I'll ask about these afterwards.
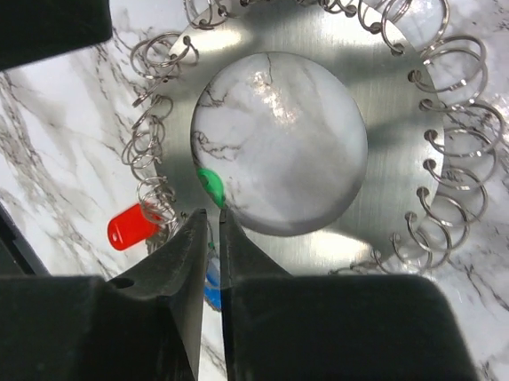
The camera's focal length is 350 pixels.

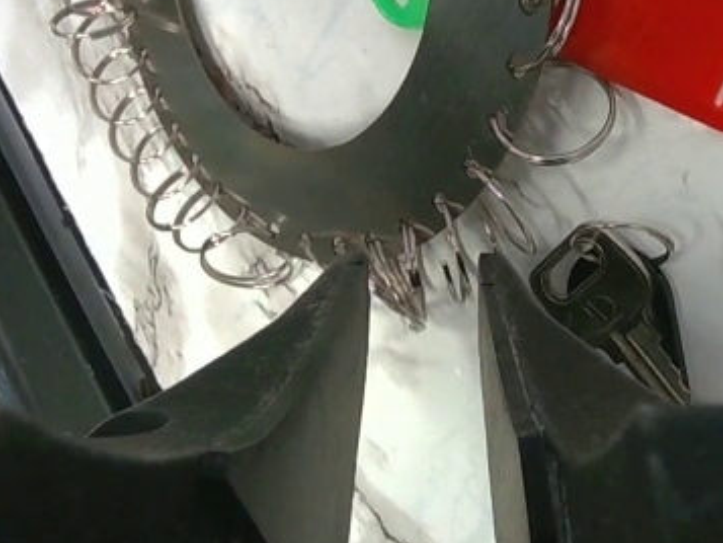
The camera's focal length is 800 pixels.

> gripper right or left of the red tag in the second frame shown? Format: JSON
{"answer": "left"}
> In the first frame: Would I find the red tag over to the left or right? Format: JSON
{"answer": "left"}
